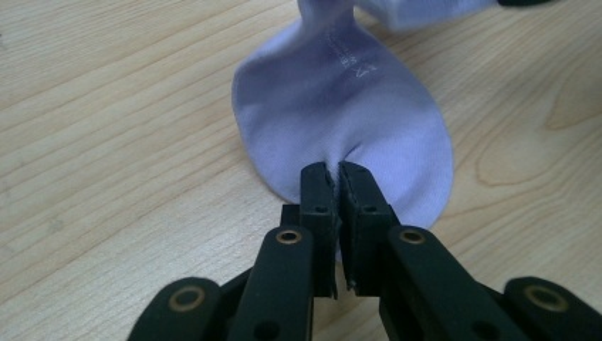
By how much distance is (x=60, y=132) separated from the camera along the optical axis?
12.4cm

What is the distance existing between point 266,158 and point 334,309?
5.5 cm

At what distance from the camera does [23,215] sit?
0.366ft

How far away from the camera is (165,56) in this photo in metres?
0.140

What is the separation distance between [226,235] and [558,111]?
150 millimetres

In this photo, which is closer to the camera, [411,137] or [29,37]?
[411,137]

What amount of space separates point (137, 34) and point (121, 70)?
0.069 ft

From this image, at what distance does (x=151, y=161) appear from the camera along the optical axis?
0.396ft

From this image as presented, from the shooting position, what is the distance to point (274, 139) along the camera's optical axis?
0.348 feet

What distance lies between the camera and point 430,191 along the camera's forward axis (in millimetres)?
102

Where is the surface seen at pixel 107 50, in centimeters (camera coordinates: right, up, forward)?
(-8.9, 5.5, 14.0)

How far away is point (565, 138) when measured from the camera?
0.129m

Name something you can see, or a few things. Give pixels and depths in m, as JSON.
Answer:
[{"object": "lilac sock", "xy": [341, 112], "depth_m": 0.111}, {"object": "wooden table", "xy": [107, 142], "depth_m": 0.123}]

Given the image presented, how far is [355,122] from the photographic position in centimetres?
10.9

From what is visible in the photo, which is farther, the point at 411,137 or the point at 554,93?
the point at 554,93

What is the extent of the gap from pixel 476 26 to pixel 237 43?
0.384ft

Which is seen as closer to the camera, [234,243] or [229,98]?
[234,243]

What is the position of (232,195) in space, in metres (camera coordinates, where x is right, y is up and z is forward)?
(-0.026, -0.009, 0.116)
